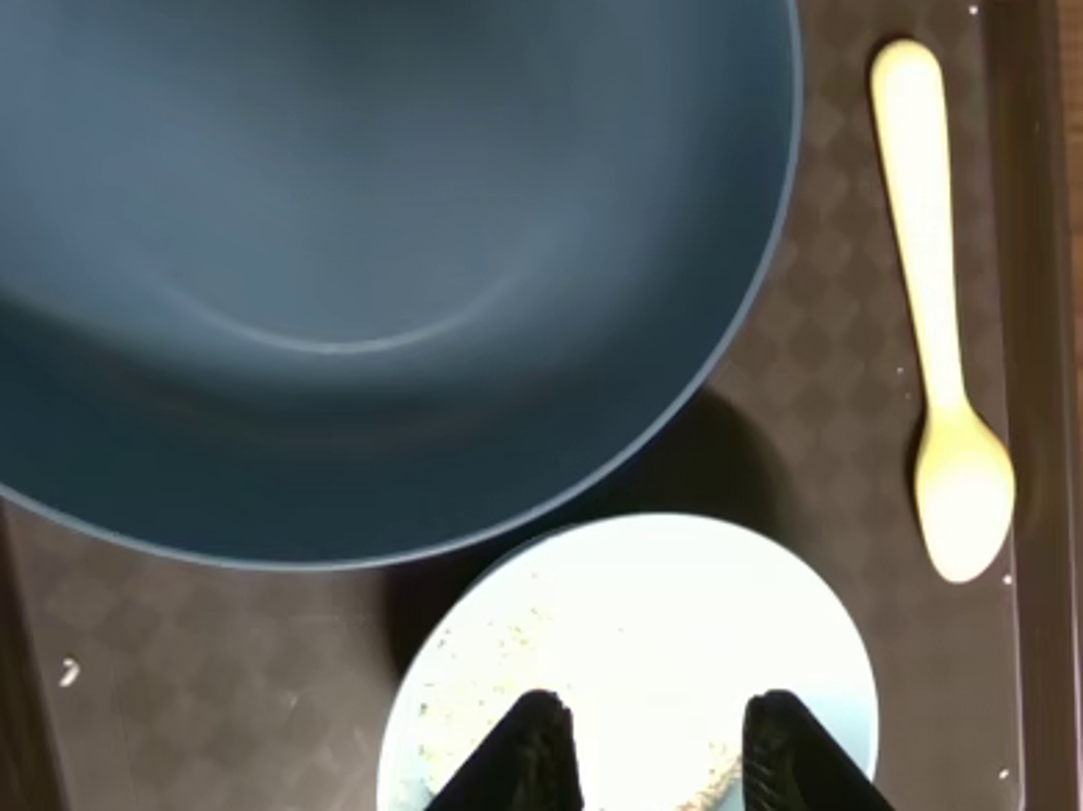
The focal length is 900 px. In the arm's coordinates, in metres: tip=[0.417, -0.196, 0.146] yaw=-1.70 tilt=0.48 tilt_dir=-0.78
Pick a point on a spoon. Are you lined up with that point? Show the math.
Spoon: at (965, 485)
Spot straight below the gripper: (502, 541)
Offset right in the image ≈ 0.145 m
Offset up in the image ≈ 0.001 m
Image right, in the arm's axes = (cos(yaw), sin(yaw)) = (cos(-1.70), sin(-1.70)) = (-0.129, -0.992)
Image up, in the arm's axes = (-sin(yaw), cos(yaw)) = (0.992, -0.129)
Move = offset right × image right + offset up × image up = 0.145 × (-0.129, -0.992) + 0.001 × (0.992, -0.129) = (-0.018, -0.144) m
Target = tip + move = (0.417, -0.196) + (-0.018, -0.144) = (0.399, -0.340) m
Length of the move = √((-0.018)² + (-0.144)²) = 0.145 m
Lined up (within 0.02 m)? 0.145 ≥ 0.02, so no
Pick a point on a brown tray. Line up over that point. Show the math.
Brown tray: at (173, 776)
Spot straight below the gripper: (502, 541)
Offset right in the image ≈ -0.076 m
Offset up in the image ≈ -0.068 m
Image right, in the arm's axes = (cos(yaw), sin(yaw)) = (cos(-1.70), sin(-1.70)) = (-0.129, -0.992)
Image up, in the arm's axes = (-sin(yaw), cos(yaw)) = (0.992, -0.129)
Move = offset right × image right + offset up × image up = -0.076 × (-0.129, -0.992) + (-0.068) × (0.992, -0.129) = (-0.058, 0.084) m
Target = tip + move = (0.417, -0.196) + (-0.058, 0.084) = (0.359, -0.112) m
Length of the move = √((-0.058)² + 0.084²) = 0.102 m
Lined up before the move (within 0.02 m)? 0.102 ≥ 0.02, so no
